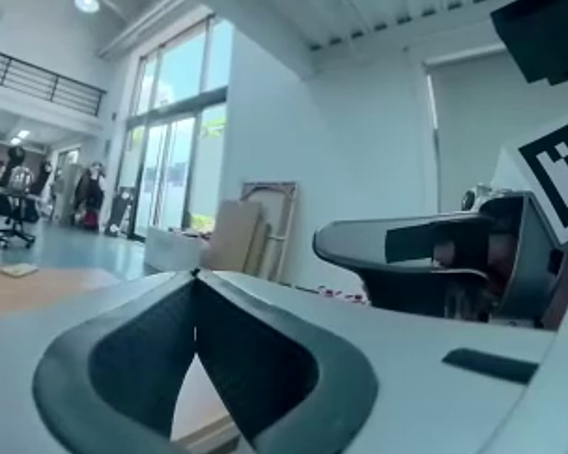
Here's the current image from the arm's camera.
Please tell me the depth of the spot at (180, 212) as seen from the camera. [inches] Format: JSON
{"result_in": 169.7}
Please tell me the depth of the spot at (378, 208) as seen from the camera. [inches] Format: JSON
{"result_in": 105.9}
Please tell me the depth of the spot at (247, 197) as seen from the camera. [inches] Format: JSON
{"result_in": 130.7}
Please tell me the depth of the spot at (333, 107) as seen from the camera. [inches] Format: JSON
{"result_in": 113.8}
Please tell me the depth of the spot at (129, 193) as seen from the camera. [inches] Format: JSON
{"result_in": 187.3}
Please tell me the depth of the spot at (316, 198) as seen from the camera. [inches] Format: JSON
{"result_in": 116.5}
